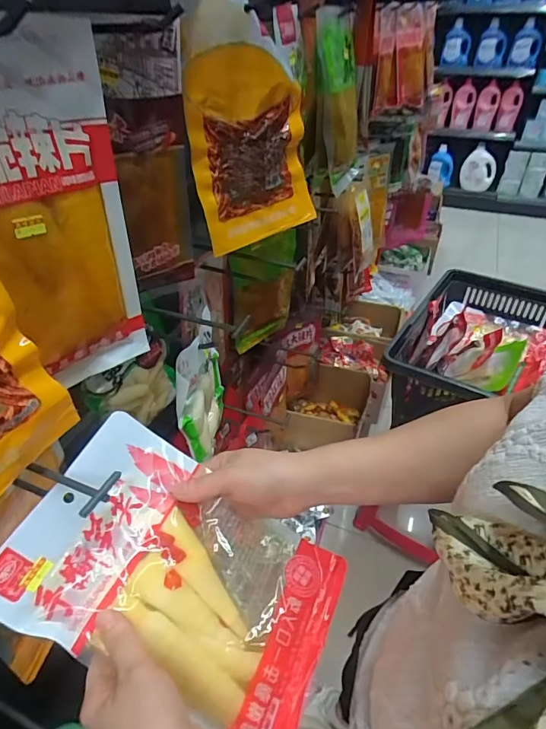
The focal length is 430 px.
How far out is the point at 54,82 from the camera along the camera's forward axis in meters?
0.287

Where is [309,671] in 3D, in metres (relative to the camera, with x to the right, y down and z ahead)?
(0.029, 0.248, 0.344)

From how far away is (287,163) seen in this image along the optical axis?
56.3cm

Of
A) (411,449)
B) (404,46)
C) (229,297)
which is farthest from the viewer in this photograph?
(404,46)

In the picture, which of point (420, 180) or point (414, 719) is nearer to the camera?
point (414, 719)

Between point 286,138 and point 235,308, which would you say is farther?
point 235,308

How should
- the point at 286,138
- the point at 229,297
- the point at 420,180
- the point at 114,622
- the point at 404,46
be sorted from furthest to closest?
the point at 420,180 → the point at 404,46 → the point at 229,297 → the point at 286,138 → the point at 114,622

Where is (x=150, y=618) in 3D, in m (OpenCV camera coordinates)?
(-0.091, 0.188, 0.315)

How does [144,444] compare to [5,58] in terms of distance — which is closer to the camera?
[5,58]

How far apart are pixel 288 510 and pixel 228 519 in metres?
0.053

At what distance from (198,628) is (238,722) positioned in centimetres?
6.8

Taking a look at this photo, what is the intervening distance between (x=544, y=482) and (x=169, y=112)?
1.446 ft

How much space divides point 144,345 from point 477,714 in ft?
1.222

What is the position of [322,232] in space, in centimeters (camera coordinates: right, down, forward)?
(12.0, -31.6, 105.3)

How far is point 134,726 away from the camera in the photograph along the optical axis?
0.791ft

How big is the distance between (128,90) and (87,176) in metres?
0.131

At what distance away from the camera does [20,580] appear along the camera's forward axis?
0.294 m

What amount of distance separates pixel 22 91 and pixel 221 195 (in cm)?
26.6

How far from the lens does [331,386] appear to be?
1327 mm

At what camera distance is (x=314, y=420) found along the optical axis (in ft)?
3.821

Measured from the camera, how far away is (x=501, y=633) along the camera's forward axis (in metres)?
0.163

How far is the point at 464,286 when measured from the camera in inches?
45.04

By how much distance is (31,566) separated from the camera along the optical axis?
300 mm
